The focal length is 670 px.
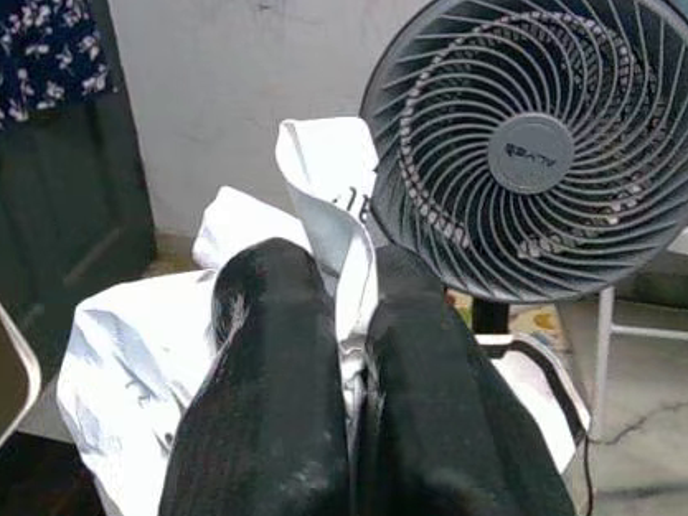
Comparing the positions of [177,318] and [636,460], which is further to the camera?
[636,460]

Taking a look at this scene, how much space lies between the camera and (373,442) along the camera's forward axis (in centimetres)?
7.0

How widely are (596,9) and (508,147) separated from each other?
0.110 metres

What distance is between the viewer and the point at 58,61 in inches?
45.26

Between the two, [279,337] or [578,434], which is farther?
[578,434]

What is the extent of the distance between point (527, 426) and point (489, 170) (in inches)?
18.77

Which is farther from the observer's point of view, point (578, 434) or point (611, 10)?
point (611, 10)

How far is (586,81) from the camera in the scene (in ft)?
1.632

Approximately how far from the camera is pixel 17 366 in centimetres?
51.3

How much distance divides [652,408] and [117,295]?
4.110 feet

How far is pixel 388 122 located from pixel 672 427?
35.27 inches

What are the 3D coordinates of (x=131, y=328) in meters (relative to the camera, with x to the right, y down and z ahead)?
(-0.033, 0.011, 0.101)

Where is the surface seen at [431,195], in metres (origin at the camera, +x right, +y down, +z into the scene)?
(0.069, -0.050, 0.547)

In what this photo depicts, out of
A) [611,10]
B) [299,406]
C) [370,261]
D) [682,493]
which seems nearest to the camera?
[299,406]

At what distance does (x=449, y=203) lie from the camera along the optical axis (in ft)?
1.799

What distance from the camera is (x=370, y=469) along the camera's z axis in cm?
7.1

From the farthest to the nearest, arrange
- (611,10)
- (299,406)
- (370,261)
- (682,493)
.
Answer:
1. (682,493)
2. (611,10)
3. (370,261)
4. (299,406)

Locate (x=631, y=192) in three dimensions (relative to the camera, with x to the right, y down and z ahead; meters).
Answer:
(0.210, -0.049, 0.516)

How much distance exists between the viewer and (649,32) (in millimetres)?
482

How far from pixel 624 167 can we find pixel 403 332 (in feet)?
1.600

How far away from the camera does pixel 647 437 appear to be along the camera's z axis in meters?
1.145

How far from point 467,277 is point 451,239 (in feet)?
0.114

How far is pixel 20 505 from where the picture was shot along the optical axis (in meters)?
0.557
